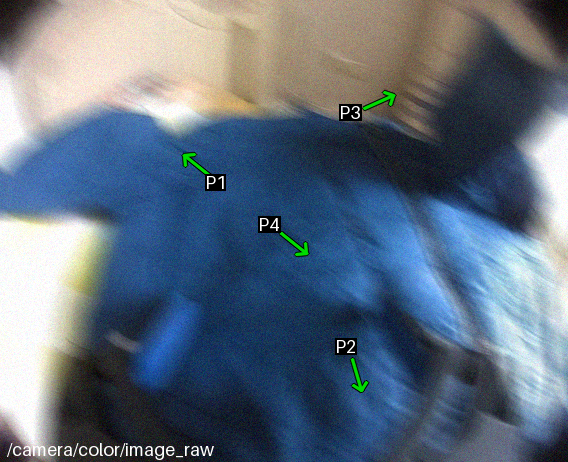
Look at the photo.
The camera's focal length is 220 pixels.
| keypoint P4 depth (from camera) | 14.1 centimetres |
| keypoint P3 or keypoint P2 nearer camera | keypoint P2 |
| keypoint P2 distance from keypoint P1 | 23.9 centimetres |
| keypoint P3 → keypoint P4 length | 112.5 centimetres |
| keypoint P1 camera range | 19.8 centimetres |
